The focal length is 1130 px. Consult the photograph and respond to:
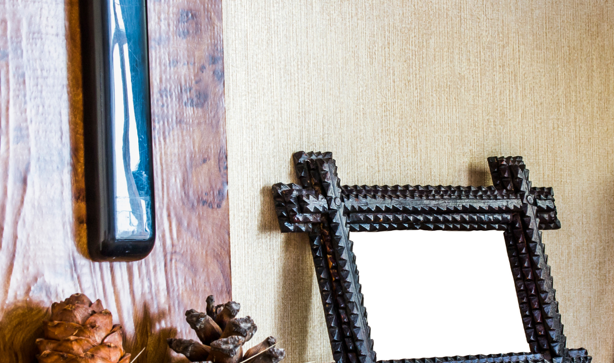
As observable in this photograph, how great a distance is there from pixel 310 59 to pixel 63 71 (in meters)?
0.26

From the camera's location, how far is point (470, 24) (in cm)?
115

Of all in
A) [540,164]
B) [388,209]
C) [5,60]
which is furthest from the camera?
[540,164]

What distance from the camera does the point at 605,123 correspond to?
4.05ft

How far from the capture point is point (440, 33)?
1.12 metres

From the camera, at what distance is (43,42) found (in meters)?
0.85

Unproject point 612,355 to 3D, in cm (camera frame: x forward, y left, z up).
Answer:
(121, -33, -19)

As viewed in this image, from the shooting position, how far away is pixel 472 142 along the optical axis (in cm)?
113

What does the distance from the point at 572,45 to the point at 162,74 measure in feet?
1.69

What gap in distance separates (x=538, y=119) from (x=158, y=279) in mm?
486

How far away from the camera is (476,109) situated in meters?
1.14

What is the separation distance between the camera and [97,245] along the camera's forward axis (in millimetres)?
849

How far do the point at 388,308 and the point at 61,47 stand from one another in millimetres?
353

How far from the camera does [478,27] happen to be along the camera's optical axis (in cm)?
115

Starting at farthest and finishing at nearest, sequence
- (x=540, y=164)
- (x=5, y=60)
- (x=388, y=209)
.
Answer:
(x=540, y=164)
(x=388, y=209)
(x=5, y=60)

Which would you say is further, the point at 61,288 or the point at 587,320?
the point at 587,320

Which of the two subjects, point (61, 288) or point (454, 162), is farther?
point (454, 162)

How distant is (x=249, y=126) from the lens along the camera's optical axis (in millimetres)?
997

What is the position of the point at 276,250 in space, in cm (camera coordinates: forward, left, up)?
(101, 3, -6)

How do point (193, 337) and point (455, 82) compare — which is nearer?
point (193, 337)

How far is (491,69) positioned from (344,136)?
20 cm

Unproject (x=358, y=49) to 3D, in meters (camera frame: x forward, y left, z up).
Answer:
(1.07, -0.05, 0.12)

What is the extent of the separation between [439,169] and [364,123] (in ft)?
0.31
